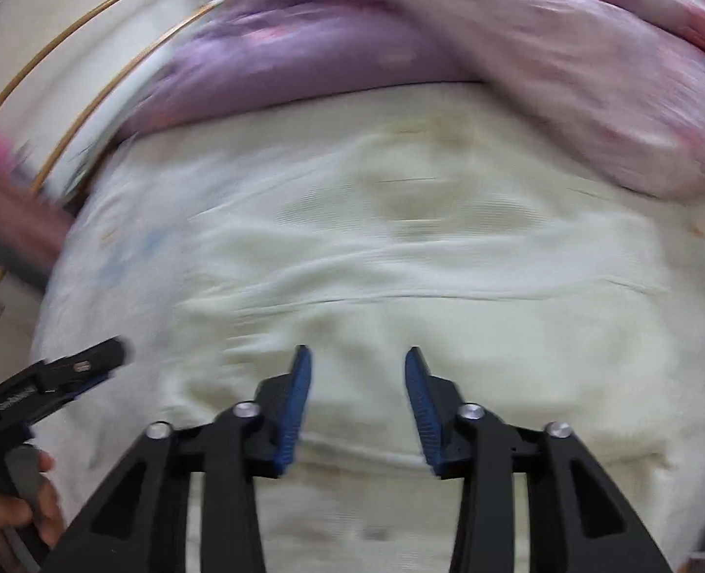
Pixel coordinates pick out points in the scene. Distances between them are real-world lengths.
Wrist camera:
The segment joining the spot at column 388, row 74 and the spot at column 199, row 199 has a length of 0.397 m.
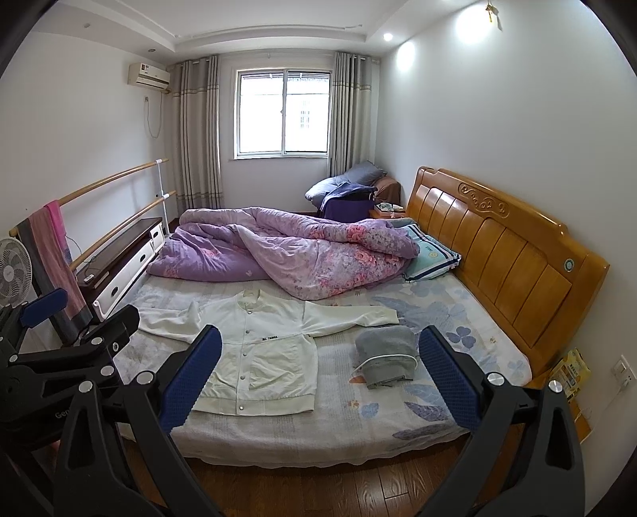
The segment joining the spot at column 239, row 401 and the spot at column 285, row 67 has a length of 3.852 m.
